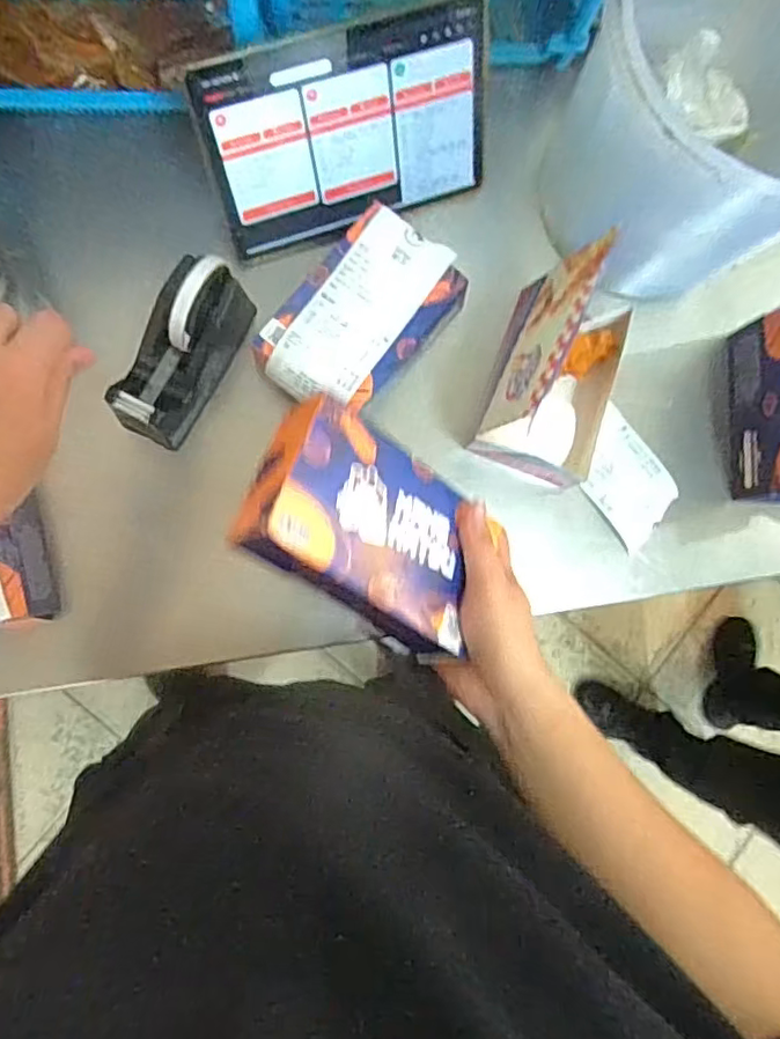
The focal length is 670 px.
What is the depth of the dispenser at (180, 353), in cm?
58.5
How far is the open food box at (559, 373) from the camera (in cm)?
59.0
